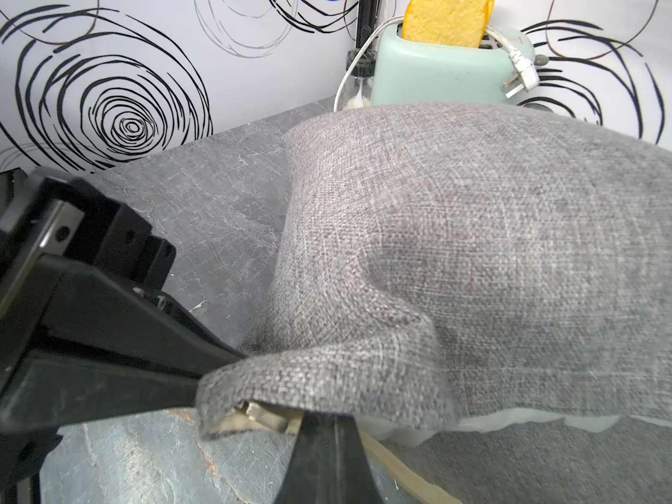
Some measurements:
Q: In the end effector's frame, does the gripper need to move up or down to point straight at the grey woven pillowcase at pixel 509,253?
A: up
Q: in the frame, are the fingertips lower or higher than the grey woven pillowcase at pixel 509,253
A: lower
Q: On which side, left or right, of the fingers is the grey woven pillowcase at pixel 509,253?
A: right
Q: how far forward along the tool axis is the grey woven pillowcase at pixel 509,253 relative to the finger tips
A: 4.0 cm
